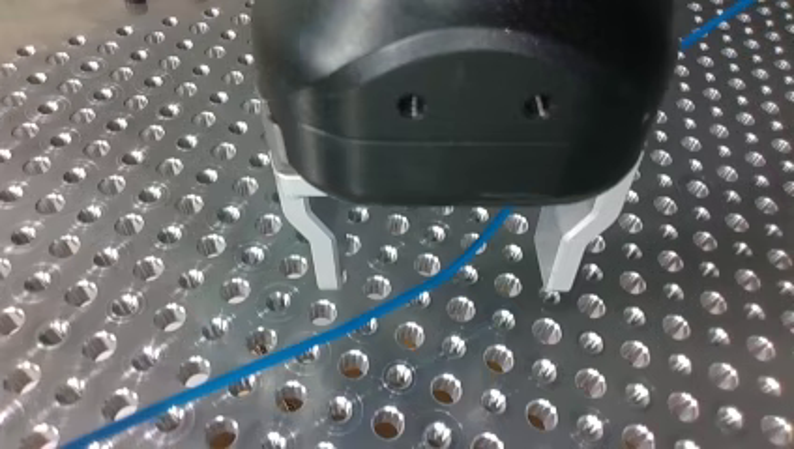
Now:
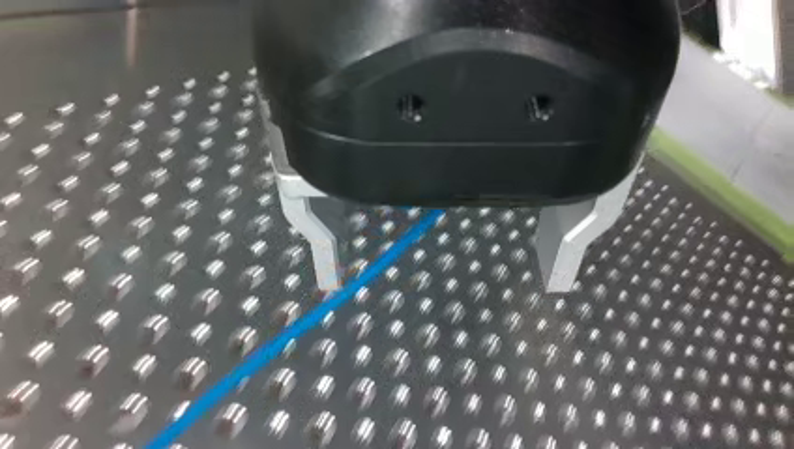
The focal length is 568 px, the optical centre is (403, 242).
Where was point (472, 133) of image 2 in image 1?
on the gripper
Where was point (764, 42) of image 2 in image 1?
out of view
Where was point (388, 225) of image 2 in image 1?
[748, 30]
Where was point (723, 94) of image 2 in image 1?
out of view
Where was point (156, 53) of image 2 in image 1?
out of view
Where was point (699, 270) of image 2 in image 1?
out of view
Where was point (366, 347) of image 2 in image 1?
[742, 98]
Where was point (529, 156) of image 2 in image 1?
on the gripper
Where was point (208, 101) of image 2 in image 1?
out of view
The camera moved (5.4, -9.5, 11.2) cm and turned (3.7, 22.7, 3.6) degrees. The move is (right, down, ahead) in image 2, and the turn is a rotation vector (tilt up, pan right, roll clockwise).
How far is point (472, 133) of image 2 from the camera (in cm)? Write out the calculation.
Same point in image 1: it moves with the camera, so can't triangulate
Estimated depth ≈ 8.8 cm
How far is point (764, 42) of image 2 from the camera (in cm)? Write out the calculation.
Same point in image 1: out of view, so can't triangulate
Estimated depth ≈ 76.5 cm
